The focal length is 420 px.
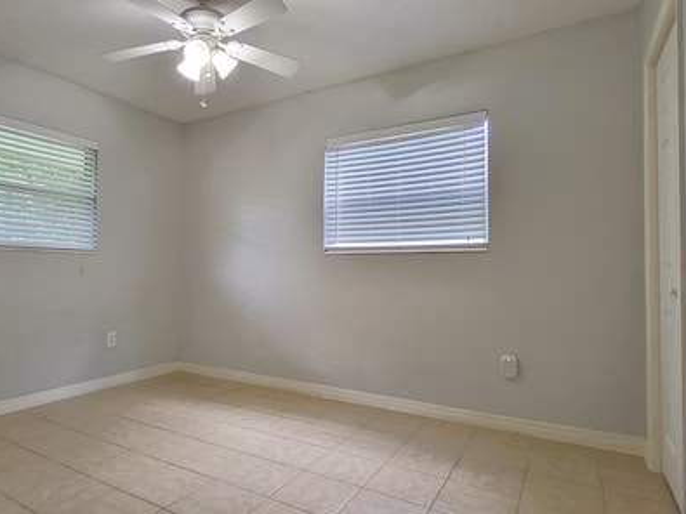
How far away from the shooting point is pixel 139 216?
143 inches

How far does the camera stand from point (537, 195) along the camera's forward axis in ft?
8.82

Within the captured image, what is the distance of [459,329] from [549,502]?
1114 millimetres

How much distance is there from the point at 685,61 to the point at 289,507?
2.19m

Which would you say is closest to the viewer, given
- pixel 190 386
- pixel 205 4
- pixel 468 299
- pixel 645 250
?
pixel 205 4

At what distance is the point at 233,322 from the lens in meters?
3.71

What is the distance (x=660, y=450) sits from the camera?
2226mm

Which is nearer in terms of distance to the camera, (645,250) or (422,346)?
(645,250)

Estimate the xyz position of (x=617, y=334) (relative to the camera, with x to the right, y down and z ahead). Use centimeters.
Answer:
(147, 42, 249)

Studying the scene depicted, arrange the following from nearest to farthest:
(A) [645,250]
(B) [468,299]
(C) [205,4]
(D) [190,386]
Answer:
1. (C) [205,4]
2. (A) [645,250]
3. (B) [468,299]
4. (D) [190,386]

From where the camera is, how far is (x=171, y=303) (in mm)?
3911

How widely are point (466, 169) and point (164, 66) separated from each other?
86.9 inches

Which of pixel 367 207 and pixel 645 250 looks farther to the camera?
pixel 367 207

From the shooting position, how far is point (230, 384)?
3.56 m

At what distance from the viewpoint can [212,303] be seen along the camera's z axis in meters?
3.83

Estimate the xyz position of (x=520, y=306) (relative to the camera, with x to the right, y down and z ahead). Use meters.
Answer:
(1.06, 0.30, 2.71)

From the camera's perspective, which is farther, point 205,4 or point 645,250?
point 645,250

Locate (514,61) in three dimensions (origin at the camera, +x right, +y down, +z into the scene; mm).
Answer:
(1041, -1211, 2754)

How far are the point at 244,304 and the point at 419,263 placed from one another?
5.27 ft

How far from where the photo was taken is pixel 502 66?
2782 millimetres

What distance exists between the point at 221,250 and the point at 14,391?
1.88 metres

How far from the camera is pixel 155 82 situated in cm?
311

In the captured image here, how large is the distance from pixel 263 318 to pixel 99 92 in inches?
90.9
